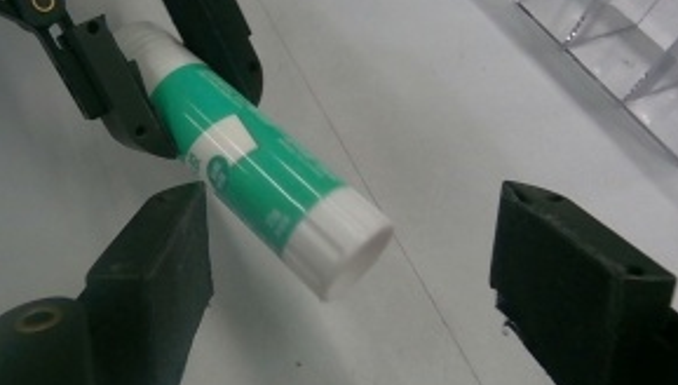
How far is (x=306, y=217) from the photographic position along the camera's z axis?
0.381ft

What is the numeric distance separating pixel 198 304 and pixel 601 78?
0.800 ft

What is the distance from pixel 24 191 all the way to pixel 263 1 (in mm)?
145

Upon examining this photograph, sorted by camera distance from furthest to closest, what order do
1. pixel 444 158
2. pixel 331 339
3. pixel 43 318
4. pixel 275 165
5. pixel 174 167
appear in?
pixel 444 158, pixel 174 167, pixel 331 339, pixel 275 165, pixel 43 318

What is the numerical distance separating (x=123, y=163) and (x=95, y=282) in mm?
135

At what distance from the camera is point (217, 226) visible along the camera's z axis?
181 mm

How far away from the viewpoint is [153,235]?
0.247 feet

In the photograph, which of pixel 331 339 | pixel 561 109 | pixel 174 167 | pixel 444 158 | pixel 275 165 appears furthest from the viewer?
pixel 561 109

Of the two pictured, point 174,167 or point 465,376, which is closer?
point 465,376

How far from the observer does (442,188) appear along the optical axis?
0.208 metres

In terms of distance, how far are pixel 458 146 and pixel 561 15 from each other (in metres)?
0.106

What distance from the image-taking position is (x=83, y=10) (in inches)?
8.94

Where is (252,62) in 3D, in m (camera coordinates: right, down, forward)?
(-0.025, -0.038, 0.146)

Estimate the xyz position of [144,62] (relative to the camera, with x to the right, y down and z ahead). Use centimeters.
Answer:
(-5.4, -3.6, 13.8)

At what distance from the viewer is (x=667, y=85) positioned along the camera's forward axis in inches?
9.11

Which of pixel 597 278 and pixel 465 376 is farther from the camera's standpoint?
pixel 465 376

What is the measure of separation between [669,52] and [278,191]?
197mm

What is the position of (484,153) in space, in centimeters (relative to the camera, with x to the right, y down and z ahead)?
(6.2, -1.7, 22.2)

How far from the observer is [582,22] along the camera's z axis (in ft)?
0.845

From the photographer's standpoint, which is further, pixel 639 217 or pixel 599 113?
pixel 599 113

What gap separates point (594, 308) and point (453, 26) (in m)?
0.220

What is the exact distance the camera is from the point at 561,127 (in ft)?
0.786

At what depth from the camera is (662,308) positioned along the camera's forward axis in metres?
0.071
